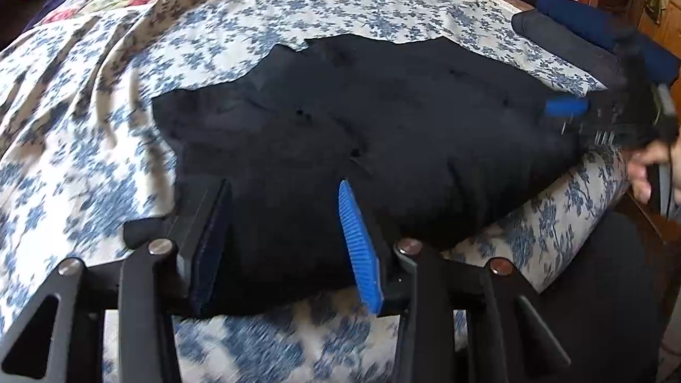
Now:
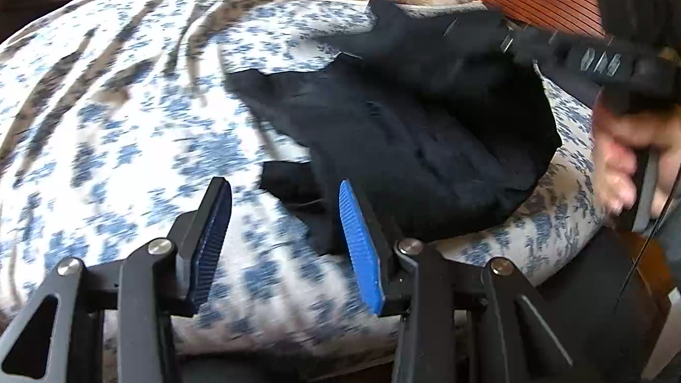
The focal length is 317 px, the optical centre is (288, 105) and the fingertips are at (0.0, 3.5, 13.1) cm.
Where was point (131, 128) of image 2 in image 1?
[41, 186]
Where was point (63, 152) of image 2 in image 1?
out of view
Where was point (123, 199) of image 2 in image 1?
[28, 269]
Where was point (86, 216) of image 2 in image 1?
out of view
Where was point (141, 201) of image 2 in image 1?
[40, 268]
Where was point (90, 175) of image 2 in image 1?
[4, 245]
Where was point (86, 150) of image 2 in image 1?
[1, 217]
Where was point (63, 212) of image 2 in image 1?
out of view
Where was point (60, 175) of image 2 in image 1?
out of view
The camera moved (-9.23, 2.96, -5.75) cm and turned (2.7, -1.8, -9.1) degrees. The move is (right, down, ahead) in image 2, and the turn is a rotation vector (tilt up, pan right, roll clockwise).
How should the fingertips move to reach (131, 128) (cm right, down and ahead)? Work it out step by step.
Match in image 1: (41, 186)
Lens distortion: too large to triangulate
Depth by eye ~ 30.6 cm
Right of the camera ~ -16.6 cm
Down from the camera ~ 2.5 cm
From the fingertips = (right, down, depth) - fingertips = (-16.6, 2.5, 30.6) - (0.0, 3.5, 13.1) = (-16.6, -1.0, 17.5) cm
Would closing now pinch that exact spot? no
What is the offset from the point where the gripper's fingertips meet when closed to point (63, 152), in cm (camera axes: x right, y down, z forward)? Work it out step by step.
Match in image 1: out of view, so can't triangulate
Depth by eye ~ 25.0 cm
Right of the camera ~ -22.0 cm
Down from the camera ~ 4.6 cm
From the fingertips = (right, down, depth) - fingertips = (-22.0, 4.6, 25.0) - (0.0, 3.5, 13.1) = (-22.0, 1.1, 11.9) cm
Would closing now pinch that exact spot? no
